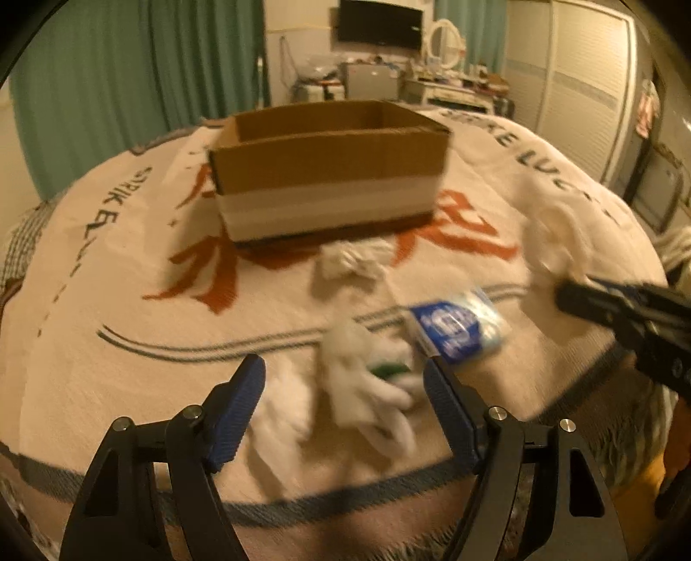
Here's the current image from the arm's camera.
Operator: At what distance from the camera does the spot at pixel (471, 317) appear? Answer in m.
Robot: Close to 0.176 m.
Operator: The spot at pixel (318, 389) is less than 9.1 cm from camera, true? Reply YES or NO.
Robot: NO
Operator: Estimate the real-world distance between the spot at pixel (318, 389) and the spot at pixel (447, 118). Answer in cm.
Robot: Close to 58.5 cm.
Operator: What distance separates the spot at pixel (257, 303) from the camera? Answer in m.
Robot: Its depth is about 0.214 m.
